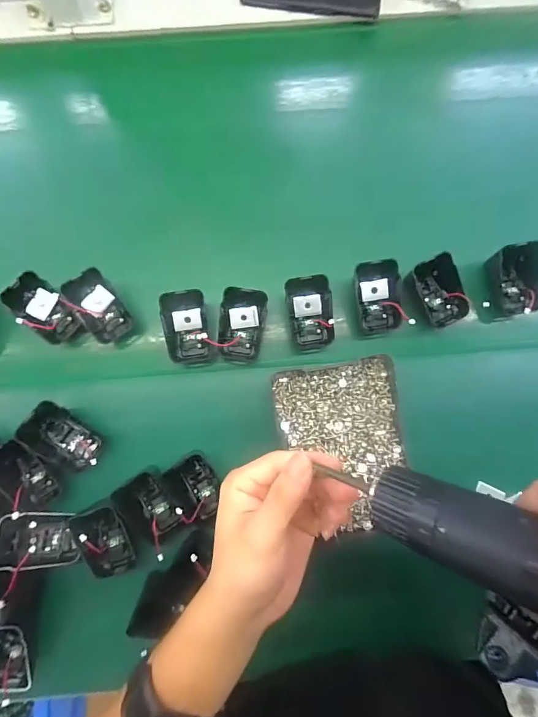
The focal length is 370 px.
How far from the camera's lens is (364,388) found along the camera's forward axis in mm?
354

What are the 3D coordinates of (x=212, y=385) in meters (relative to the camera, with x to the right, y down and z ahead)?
(-0.068, 0.032, 0.454)

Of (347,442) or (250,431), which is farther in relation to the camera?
(250,431)

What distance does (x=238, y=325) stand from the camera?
377mm

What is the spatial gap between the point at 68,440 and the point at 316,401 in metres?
0.242

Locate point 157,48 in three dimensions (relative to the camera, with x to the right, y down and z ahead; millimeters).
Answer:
(-132, -366, 440)

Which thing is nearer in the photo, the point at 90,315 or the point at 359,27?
the point at 90,315

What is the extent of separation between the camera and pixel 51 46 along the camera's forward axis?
1.377 feet

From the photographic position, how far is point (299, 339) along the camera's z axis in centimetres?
38.6

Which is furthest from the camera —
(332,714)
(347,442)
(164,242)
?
(164,242)

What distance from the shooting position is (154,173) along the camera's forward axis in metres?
0.568

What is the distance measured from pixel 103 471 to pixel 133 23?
19.97 inches

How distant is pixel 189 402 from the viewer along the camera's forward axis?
442 mm

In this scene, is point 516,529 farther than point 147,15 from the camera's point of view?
No

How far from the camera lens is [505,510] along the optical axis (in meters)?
0.149

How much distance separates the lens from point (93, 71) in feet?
1.461

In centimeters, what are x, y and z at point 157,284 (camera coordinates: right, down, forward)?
(-21.5, -14.3, 71.7)

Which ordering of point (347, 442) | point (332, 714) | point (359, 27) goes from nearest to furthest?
point (332, 714)
point (347, 442)
point (359, 27)

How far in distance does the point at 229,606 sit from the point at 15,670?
274 mm

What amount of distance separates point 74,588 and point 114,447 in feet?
0.520

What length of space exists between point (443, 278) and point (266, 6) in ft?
1.249

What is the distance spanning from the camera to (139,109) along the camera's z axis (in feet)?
1.599

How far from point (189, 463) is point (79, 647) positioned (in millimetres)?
237
